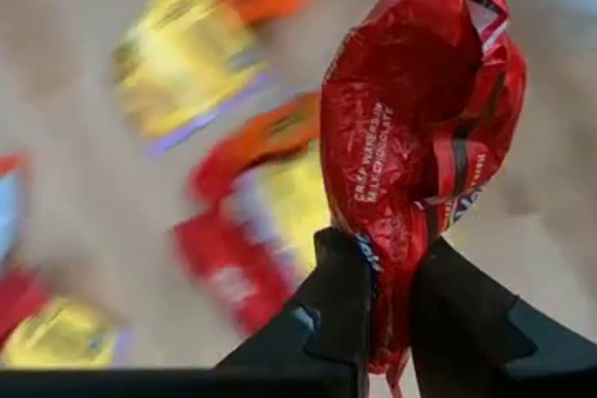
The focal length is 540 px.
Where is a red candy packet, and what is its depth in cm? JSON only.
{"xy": [426, 78], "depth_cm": 8.4}
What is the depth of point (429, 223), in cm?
9.3
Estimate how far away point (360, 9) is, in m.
0.279
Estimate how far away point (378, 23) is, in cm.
8.3
